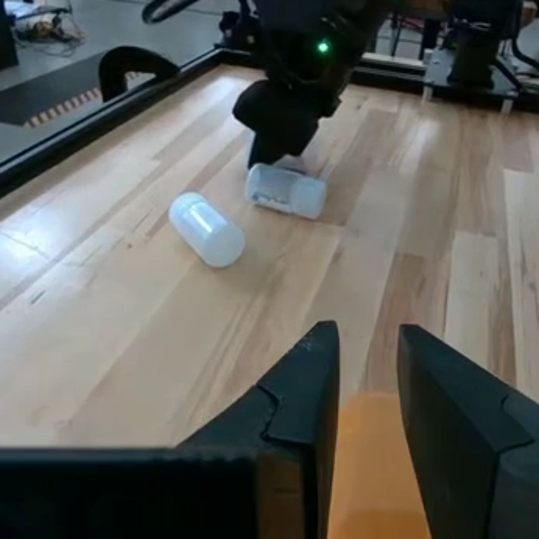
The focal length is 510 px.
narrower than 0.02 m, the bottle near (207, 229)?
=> No.
